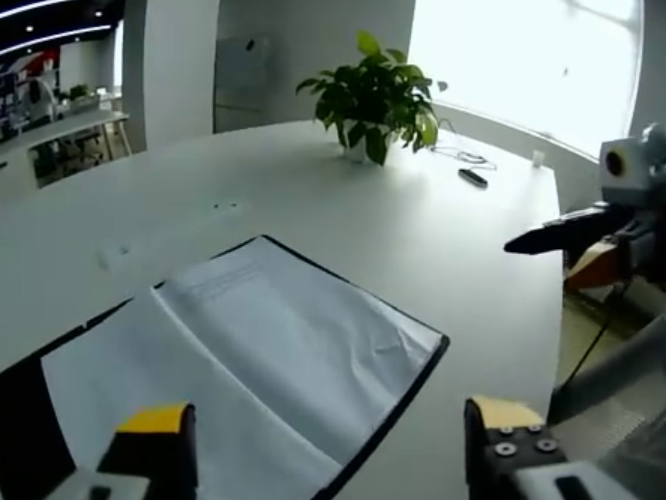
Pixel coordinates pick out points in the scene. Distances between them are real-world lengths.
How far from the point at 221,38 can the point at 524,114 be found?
3233mm

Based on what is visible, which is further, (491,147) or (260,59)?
(260,59)

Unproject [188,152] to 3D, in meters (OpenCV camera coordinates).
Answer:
(-0.452, -0.309, 0.885)

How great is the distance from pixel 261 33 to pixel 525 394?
11.543ft

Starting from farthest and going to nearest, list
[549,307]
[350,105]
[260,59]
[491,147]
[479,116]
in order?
[260,59] → [479,116] → [491,147] → [350,105] → [549,307]

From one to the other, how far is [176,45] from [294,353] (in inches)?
113.38

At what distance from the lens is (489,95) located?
1951 mm

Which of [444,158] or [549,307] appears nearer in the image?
[549,307]

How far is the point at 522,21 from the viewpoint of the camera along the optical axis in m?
1.54

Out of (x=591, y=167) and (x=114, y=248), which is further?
(x=591, y=167)

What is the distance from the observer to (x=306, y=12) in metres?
2.36

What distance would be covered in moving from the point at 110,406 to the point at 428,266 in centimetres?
45.5

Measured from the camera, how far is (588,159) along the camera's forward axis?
1638mm

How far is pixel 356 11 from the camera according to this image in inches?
84.72

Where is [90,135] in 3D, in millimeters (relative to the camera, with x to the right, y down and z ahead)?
(-2989, -1451, 2877)

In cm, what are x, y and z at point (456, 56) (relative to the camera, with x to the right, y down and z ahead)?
(94.3, -148.4, 195.1)

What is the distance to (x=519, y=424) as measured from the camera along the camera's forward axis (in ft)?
0.24

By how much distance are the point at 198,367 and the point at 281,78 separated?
10.268 feet

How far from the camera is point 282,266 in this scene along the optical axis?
422 mm

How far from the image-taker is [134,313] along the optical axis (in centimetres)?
31.2

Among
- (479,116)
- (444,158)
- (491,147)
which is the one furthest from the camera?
(479,116)

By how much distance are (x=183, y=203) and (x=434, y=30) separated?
238.0 centimetres

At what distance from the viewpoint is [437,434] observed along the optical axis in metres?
0.24
